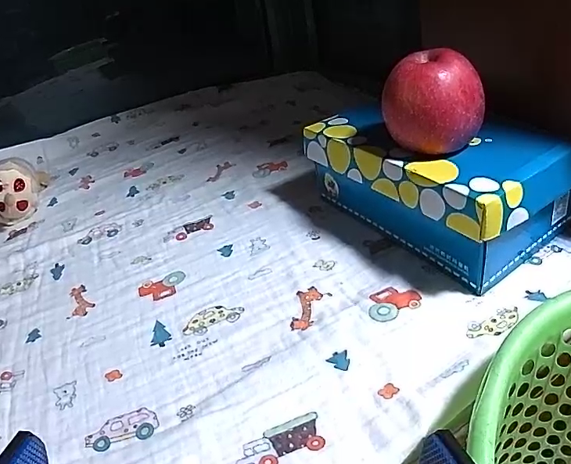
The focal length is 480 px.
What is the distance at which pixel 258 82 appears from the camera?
87.8cm

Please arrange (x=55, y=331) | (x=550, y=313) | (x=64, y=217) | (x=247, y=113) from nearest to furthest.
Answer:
(x=550, y=313), (x=55, y=331), (x=64, y=217), (x=247, y=113)

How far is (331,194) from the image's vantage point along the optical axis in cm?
49.6

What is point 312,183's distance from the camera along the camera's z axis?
1.806ft

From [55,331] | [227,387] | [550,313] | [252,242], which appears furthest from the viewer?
[252,242]

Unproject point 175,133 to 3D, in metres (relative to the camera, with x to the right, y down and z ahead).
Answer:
(-0.174, -0.163, 0.760)

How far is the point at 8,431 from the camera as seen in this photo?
29.9 cm

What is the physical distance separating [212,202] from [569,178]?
0.38 m

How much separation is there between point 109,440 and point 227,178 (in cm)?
37.1

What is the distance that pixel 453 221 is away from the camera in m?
0.34

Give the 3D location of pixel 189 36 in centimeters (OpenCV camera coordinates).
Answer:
(-16.8, -37.0, 83.8)

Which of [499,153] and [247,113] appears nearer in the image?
[499,153]

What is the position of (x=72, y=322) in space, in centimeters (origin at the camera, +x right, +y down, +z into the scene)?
(-19.3, 7.9, 40.2)

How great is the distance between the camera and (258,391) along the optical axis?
12.14 inches

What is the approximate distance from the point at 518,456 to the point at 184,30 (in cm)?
83.2

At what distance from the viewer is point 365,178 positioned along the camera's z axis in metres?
0.41

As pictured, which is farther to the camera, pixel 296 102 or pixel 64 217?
pixel 296 102

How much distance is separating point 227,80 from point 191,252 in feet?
1.79

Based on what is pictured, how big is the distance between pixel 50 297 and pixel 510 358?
0.41 m

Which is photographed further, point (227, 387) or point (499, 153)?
point (499, 153)

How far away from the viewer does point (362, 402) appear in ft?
0.94

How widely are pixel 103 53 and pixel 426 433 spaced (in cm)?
78.2

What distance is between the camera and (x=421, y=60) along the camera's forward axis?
0.36m
